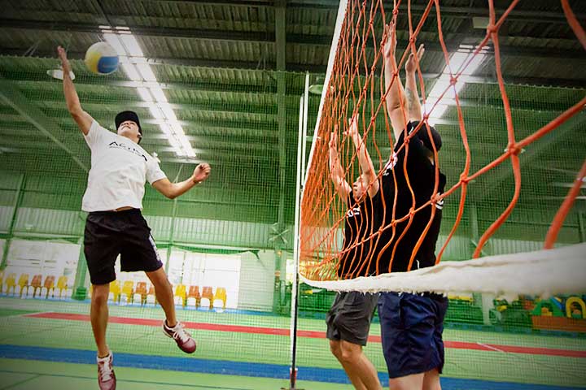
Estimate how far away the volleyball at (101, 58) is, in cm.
312.3
